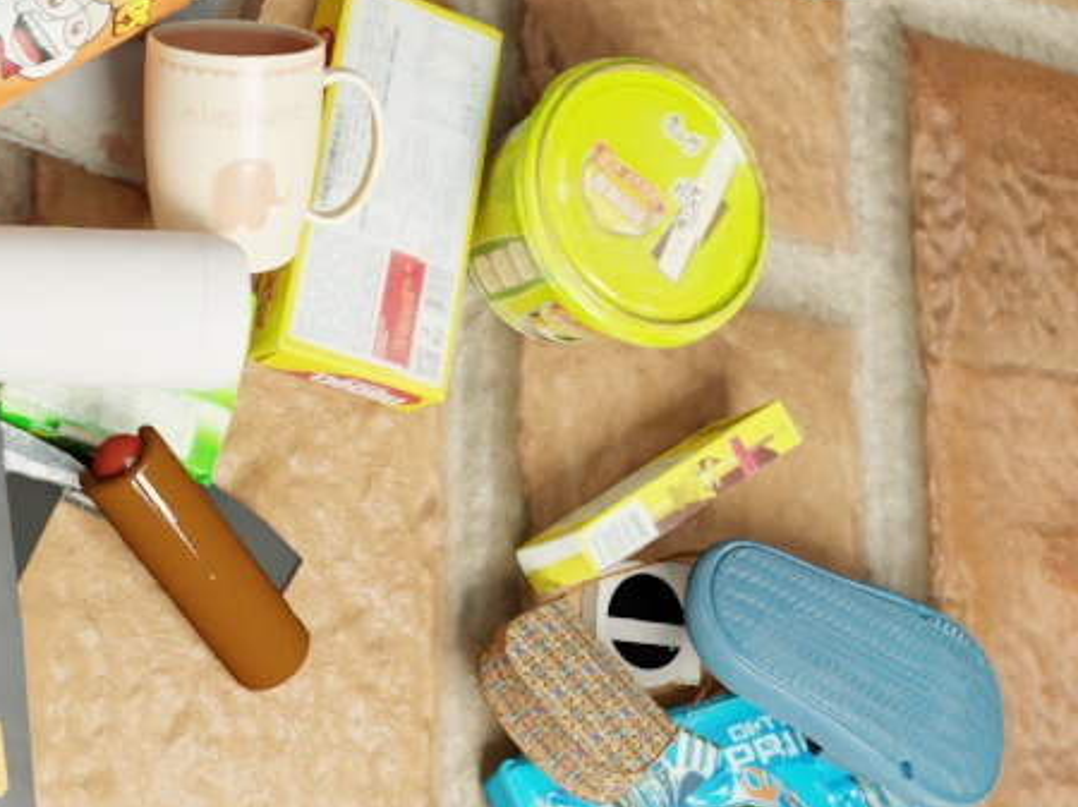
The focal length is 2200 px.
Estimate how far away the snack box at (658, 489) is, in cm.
110.6
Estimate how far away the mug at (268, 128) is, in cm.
100.5
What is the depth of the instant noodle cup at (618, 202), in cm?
111.0
